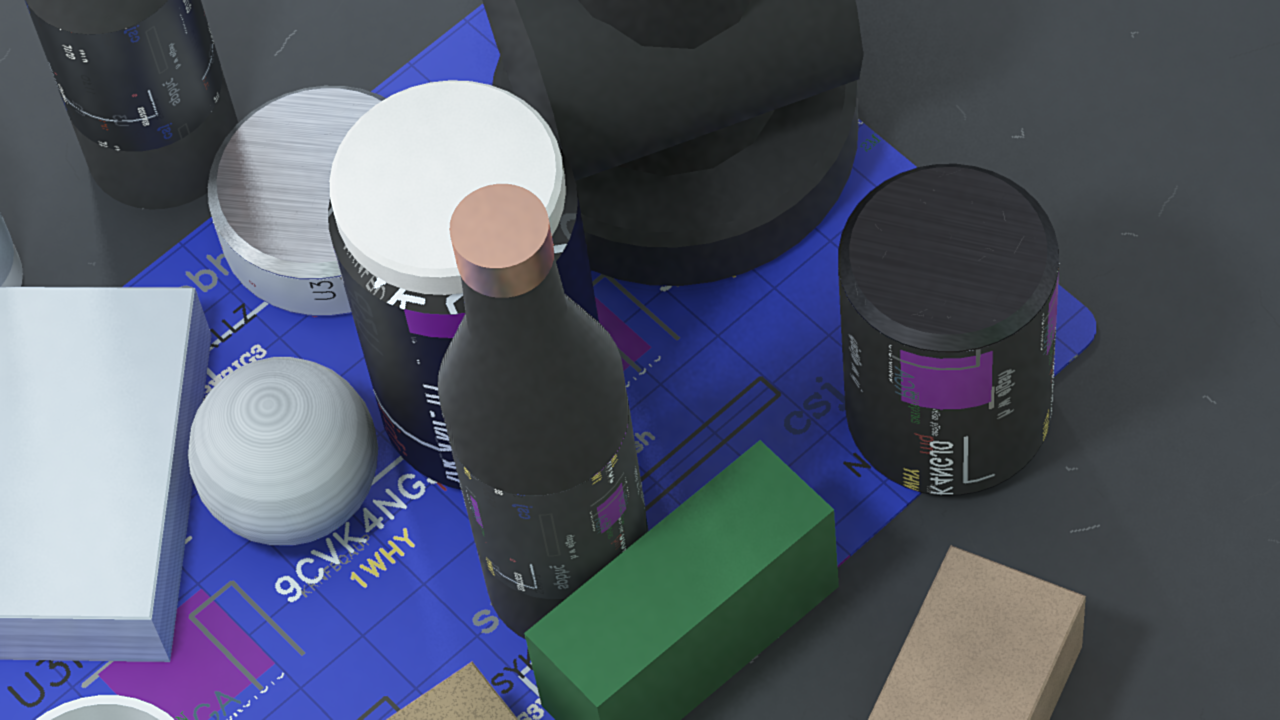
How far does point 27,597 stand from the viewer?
123.9cm

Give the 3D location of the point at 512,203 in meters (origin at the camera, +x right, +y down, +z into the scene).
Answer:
(-0.038, -0.047, 1.072)

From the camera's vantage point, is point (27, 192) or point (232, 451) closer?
point (232, 451)

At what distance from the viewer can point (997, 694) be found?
46.79 inches

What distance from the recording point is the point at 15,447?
1269 mm

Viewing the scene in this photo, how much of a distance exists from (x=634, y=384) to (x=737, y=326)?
4.4cm

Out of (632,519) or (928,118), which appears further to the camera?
(928,118)

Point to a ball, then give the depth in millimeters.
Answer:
(283,451), 1229 millimeters

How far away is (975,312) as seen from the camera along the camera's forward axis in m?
1.18

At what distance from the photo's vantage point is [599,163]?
1261 mm

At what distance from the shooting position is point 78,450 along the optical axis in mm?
1267

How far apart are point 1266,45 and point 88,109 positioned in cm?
44.4

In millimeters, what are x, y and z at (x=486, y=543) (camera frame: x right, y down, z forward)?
(-52, 62, 1203)

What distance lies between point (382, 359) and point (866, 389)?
16.6 cm

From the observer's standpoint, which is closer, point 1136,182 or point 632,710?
point 632,710

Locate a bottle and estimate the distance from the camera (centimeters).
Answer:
[534, 414], 112.1 centimeters

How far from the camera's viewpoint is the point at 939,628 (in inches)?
47.34

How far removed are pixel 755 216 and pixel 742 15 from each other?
0.303 ft

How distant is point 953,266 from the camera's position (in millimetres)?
1191
